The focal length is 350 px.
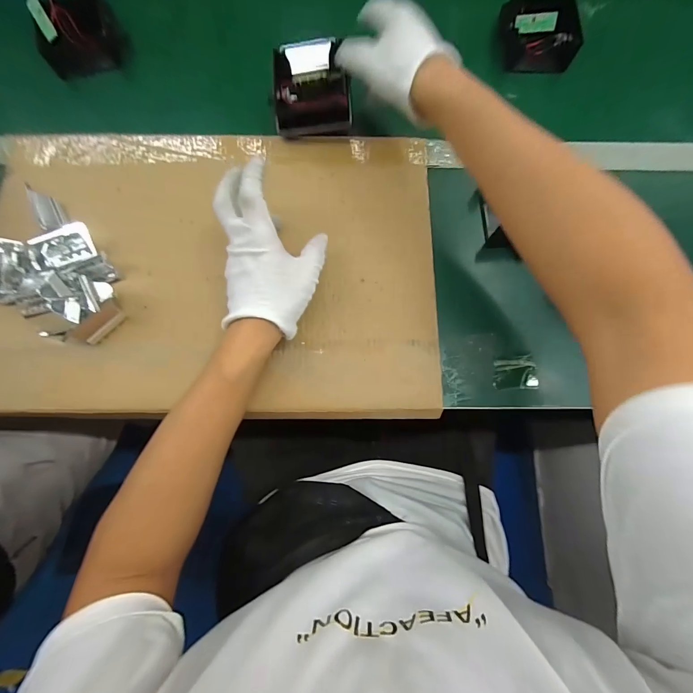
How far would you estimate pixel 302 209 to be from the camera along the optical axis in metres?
0.40

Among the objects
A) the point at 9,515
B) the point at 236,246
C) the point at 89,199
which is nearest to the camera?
the point at 236,246

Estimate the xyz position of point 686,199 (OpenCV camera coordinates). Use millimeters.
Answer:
(553, -238, 561)

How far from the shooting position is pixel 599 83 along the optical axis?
2.277 feet

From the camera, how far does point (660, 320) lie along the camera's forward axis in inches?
9.03

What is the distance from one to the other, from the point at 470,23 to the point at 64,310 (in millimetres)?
655

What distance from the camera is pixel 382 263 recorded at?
401 mm

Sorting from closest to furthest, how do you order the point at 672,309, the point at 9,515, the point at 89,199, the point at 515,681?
the point at 515,681 → the point at 672,309 → the point at 89,199 → the point at 9,515

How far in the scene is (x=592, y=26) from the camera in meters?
0.64

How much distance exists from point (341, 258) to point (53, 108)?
2.666 ft

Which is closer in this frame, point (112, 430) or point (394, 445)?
point (394, 445)

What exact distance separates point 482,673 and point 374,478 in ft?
0.89

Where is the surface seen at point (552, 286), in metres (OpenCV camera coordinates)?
(0.171, -0.050, 0.286)

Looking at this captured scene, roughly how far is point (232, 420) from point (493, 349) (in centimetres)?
28.8

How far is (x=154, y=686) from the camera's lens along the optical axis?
225mm

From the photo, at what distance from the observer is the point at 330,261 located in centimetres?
40.0

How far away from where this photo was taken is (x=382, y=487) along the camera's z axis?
44.6 centimetres

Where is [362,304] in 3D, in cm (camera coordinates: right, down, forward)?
(1.9, -4.8, 39.2)

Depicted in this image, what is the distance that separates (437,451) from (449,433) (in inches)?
1.36

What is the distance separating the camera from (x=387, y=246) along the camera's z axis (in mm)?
406

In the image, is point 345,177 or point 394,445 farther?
point 394,445

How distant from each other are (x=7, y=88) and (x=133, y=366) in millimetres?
757
